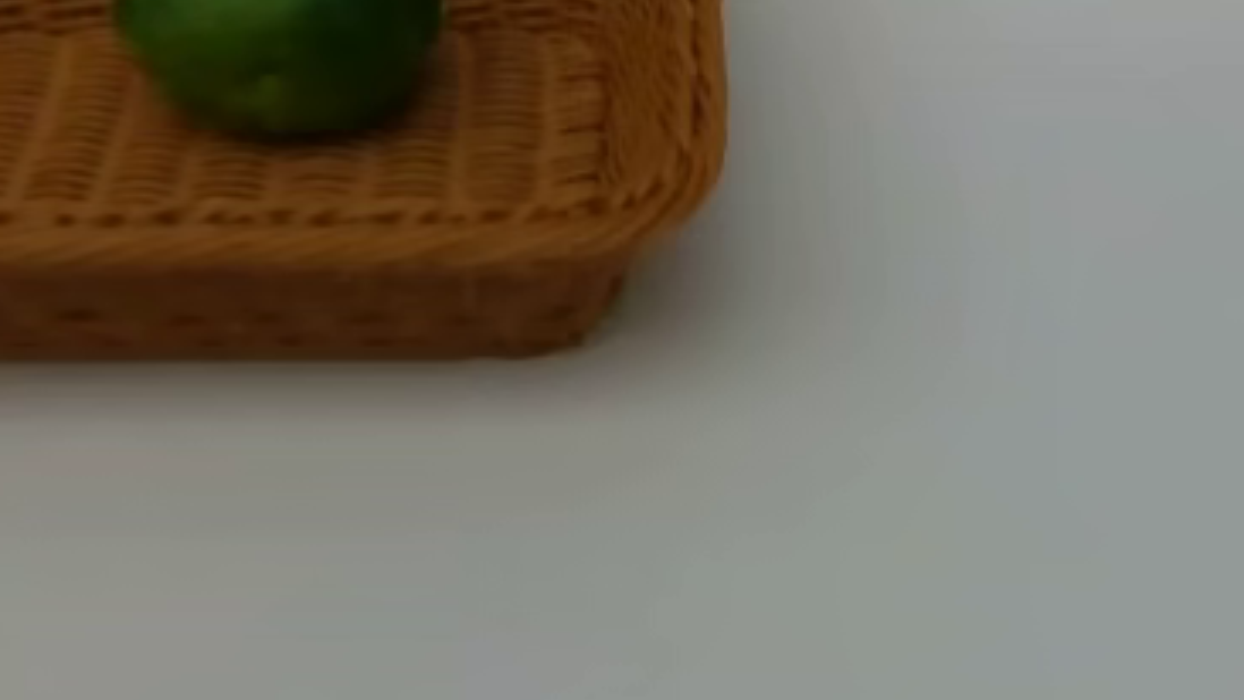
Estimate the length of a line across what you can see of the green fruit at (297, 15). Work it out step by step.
Physical size ≈ 9.1 cm
Edges: (117, 15), (440, 15)
Size in pixels = 440 - 117 = 323 px
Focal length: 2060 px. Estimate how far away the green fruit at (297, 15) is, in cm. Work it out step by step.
Distance from the camera = focal length × physical size / size in pixels = 2060 × 9.1 / 323 = 58.0 cm
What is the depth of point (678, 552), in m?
0.514
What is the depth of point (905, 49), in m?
0.662
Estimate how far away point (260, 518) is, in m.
0.521
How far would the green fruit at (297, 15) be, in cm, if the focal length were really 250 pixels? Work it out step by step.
Distance from the camera = focal length × physical size / size in pixels = 250 × 9.1 / 323 = 7.0 cm
